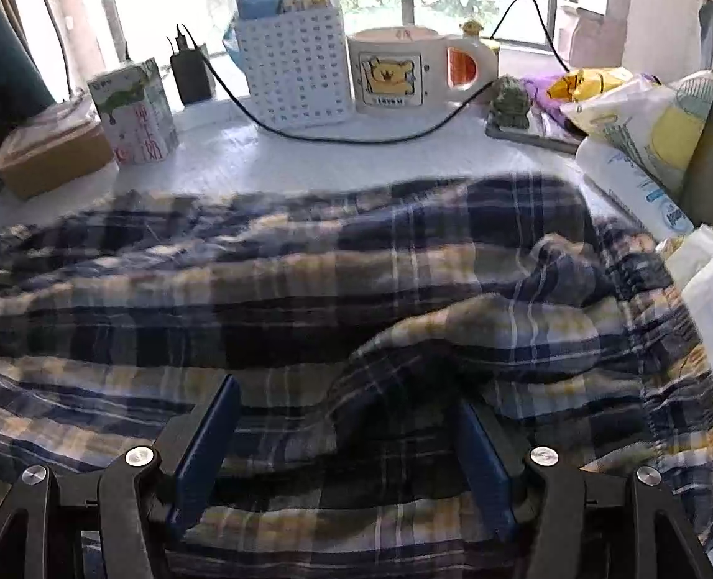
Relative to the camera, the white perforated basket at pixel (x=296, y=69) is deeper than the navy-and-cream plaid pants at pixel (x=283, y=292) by 15.7 centimeters.
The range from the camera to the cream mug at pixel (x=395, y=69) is 29.9 centimeters.
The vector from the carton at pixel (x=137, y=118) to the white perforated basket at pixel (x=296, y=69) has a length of 16.1 centimeters.
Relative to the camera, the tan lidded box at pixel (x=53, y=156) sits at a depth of 30.1 centimeters.
